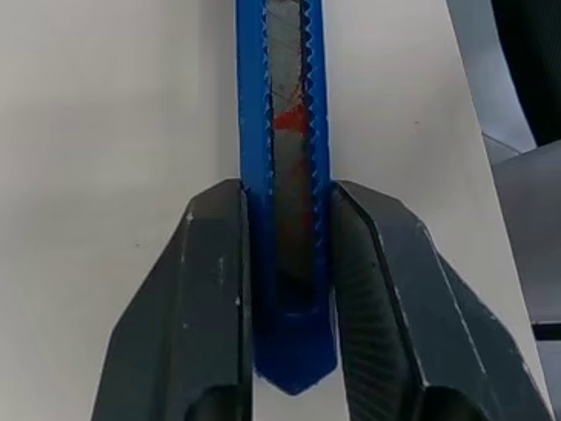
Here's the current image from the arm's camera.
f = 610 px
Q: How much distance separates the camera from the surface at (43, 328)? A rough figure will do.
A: Maybe 4 in.
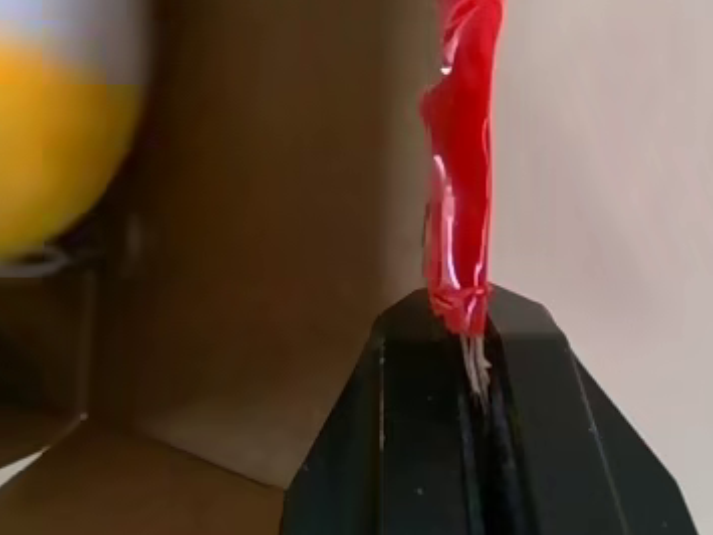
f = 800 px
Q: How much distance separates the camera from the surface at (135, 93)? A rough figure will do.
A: Maybe 6 in.
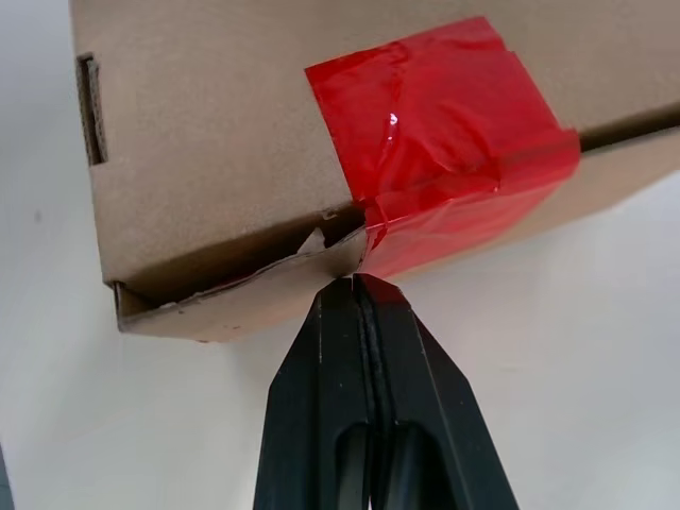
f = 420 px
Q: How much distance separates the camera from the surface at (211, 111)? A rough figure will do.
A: Maybe 3 in.
